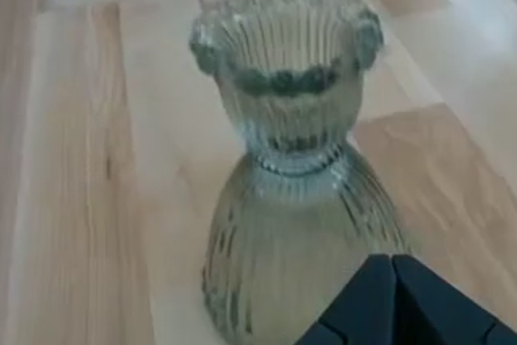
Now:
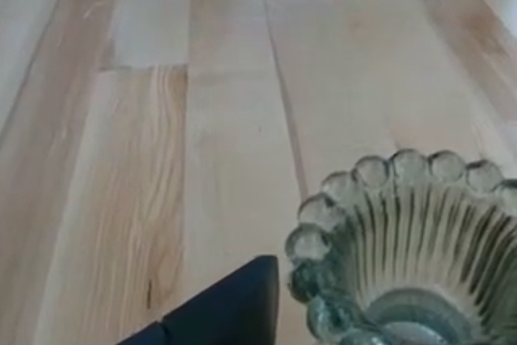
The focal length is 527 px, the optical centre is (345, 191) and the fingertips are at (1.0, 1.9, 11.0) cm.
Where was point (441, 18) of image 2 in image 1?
out of view
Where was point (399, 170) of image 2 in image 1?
out of view
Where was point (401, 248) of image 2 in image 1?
[269, 49]
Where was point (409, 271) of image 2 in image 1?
[279, 61]
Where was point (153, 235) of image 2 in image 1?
[105, 128]
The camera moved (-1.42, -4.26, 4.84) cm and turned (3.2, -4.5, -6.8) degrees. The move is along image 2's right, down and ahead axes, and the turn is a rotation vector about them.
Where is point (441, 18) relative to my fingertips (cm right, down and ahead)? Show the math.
Same point in image 1: out of view, so can't triangulate
Depth by eye ~ 32.0 cm
Right of the camera = (x - centre x) * depth / focal length = (441 - 345) * 32.0 / 527 = 5.8 cm
Down from the camera = (y - centre y) * depth / focal length = (18 - 191) * 32.0 / 527 = -10.5 cm
Offset = (right, down, depth) - fingertips = (5.8, -10.5, 32.0) - (1.0, 1.9, 11.0) = (4.8, -12.4, 21.0) cm
Would closing now pinch that exact spot? no
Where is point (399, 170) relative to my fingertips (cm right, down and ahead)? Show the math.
Same point in image 1: out of view, so can't triangulate
Depth by eye ~ 9.1 cm
Right of the camera = (x - centre x) * depth / focal length = (399 - 345) * 9.1 / 527 = 0.9 cm
Down from the camera = (y - centre y) * depth / focal length = (170 - 191) * 9.1 / 527 = -0.4 cm
Offset = (right, down, depth) - fingertips = (0.9, -0.4, 9.1) - (1.0, 1.9, 11.0) = (-0.1, -2.3, -1.9) cm
Would closing now pinch that exact spot? no
